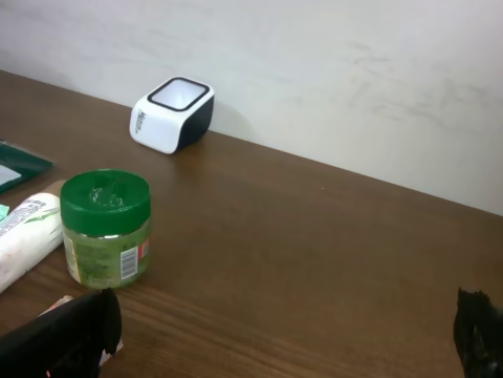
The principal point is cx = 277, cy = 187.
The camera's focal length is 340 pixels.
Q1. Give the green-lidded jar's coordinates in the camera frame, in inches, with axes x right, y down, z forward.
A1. (-5.3, 0.3, 10.4)

